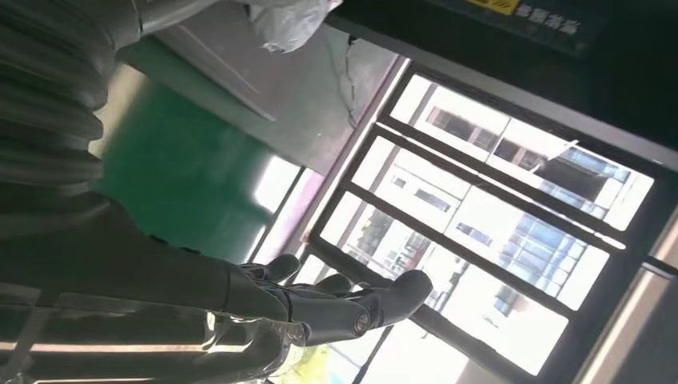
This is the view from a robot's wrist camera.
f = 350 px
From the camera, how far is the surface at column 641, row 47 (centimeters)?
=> 32.4 centimeters.
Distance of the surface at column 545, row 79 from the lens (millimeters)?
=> 351 millimeters.
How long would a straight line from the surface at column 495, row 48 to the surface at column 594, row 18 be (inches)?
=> 3.6 inches.
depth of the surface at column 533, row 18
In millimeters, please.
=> 355 millimeters.
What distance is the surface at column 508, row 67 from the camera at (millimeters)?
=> 366 millimeters.
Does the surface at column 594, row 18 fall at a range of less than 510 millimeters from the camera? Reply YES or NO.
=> YES.
